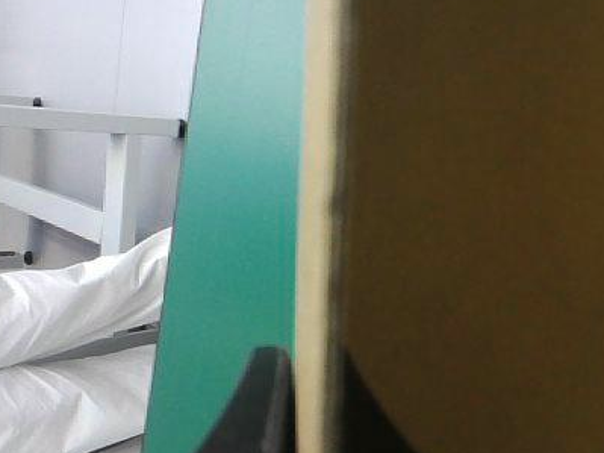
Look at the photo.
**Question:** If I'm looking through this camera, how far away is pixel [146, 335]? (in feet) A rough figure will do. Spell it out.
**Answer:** five feet

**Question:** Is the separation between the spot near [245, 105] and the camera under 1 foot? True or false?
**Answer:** false

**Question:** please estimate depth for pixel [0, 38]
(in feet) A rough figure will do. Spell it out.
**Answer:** nine feet

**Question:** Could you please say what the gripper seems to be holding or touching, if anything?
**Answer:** The blurry dark gripper tips appear to be at the pale edge of a large brown object.

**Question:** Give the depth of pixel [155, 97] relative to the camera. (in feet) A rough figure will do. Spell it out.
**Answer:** seven feet

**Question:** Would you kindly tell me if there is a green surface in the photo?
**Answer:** Yes, there is.

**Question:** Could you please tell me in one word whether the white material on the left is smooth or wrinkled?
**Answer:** Wrinkled

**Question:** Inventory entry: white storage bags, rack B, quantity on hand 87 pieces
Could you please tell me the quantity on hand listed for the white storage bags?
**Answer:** The listed quantity on hand is 87 pieces.

